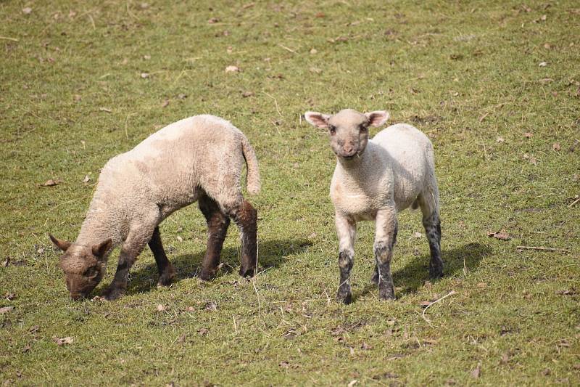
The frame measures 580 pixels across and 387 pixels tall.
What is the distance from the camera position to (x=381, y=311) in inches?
652

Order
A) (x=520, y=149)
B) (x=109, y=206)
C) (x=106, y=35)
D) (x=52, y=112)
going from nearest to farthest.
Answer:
1. (x=109, y=206)
2. (x=520, y=149)
3. (x=52, y=112)
4. (x=106, y=35)

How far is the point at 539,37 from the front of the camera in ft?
112

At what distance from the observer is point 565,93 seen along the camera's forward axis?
97.8 ft

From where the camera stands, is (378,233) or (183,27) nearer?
(378,233)

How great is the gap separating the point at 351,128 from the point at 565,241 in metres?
5.21

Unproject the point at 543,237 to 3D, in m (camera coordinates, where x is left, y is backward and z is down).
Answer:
(-3.66, -20.61, 0.64)

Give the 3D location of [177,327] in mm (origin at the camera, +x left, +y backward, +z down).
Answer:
(1365, -17297, 1615)

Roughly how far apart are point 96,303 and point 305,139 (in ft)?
37.1

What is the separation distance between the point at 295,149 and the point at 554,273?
12.0m

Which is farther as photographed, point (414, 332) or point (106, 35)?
point (106, 35)

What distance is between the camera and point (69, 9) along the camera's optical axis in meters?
41.6

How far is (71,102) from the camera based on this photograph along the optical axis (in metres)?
34.1

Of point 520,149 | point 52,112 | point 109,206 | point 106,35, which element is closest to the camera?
point 109,206

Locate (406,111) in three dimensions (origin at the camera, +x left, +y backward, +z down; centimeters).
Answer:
(-248, -3050, -175)

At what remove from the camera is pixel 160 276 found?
20.7 metres

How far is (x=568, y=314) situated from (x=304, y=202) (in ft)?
34.5

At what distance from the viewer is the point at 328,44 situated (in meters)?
36.3

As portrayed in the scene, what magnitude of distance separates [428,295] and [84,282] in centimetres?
490

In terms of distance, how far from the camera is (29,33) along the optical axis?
39500mm

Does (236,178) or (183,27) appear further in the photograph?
(183,27)

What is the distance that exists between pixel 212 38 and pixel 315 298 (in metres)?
21.0

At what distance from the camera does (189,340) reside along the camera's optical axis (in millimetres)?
16547
